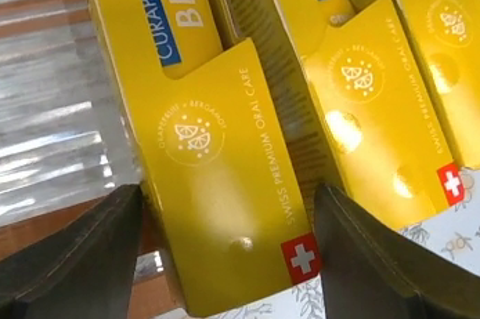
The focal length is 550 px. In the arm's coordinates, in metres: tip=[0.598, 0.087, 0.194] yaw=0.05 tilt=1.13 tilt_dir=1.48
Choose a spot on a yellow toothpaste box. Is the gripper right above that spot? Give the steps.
Yellow toothpaste box: at (190, 105)
Spot straight below the gripper: (226, 195)
Error right in the picture ~ -0.015 m
Error up in the picture ~ 0.020 m
Picture right, in the arm's axes = (cos(yaw), sin(yaw)) = (cos(0.05), sin(0.05)) = (0.999, 0.050)
Picture up, in the arm's axes = (-sin(yaw), cos(yaw)) = (-0.050, 0.999)
Move = error right * picture right + error up * picture up = -0.015 * (0.999, 0.050) + 0.020 * (-0.050, 0.999) = (-0.016, 0.019) m
Goal = tip + move = (0.598, 0.087) + (-0.016, 0.019) = (0.582, 0.106) m
Distance to move = sqrt((-0.016)**2 + 0.019**2) = 0.025 m
Lined up (within 0.02 m)? 0.025 >= 0.02, so no
